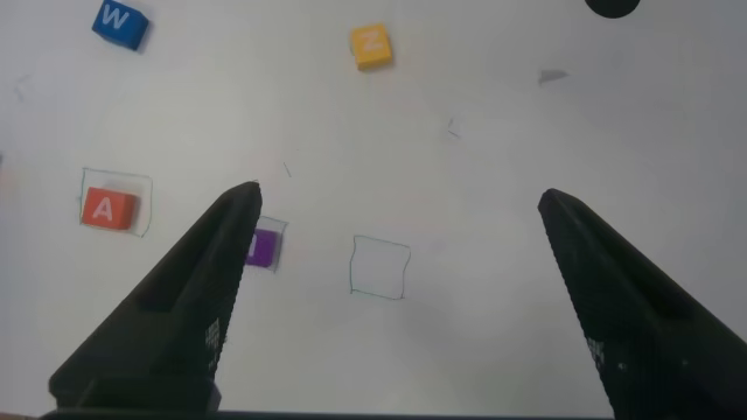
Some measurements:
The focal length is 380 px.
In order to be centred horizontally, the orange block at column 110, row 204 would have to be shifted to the right.
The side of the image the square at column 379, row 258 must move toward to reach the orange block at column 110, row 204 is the left.
